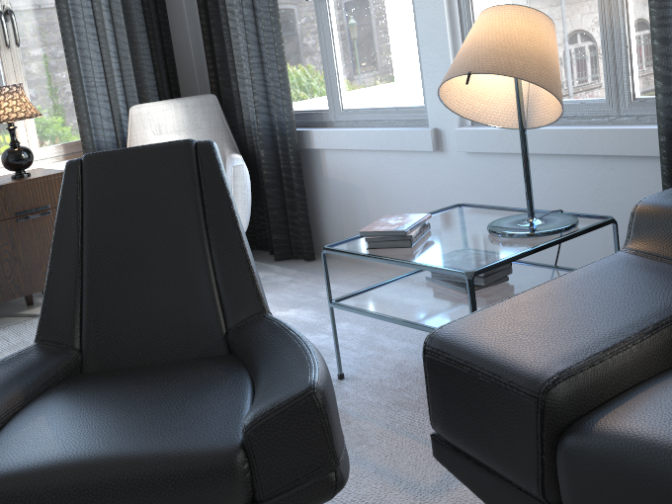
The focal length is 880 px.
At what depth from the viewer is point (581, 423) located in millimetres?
1481

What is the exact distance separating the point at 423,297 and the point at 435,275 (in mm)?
124

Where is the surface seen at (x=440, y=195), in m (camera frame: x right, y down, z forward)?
(0.40, -0.22, 3.43)

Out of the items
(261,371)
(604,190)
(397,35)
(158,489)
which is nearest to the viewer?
(158,489)

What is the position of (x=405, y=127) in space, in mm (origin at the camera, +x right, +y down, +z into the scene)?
(276, -494, 3485)

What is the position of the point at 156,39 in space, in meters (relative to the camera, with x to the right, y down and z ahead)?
(-0.90, -1.07, 4.31)

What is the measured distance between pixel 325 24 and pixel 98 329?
2167mm

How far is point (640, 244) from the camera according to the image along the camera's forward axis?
202 cm

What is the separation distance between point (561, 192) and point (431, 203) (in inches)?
24.8

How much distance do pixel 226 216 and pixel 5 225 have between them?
1.89 meters

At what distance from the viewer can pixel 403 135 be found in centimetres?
346

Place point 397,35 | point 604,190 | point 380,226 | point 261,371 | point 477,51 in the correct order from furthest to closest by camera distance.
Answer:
point 397,35, point 604,190, point 380,226, point 477,51, point 261,371

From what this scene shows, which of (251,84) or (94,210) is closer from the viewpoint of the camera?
(94,210)

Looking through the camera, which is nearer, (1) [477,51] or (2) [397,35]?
(1) [477,51]

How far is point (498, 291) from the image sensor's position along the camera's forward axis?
2512 mm

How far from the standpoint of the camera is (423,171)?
3.47 meters

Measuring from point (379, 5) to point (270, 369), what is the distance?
87.1 inches

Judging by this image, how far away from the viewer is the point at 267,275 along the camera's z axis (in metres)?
3.93

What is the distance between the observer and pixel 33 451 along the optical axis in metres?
1.56

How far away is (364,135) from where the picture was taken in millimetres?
3644

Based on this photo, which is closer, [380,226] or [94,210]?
[94,210]

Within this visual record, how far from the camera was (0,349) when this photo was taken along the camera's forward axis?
11.1 feet

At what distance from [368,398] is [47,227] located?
5.98 ft
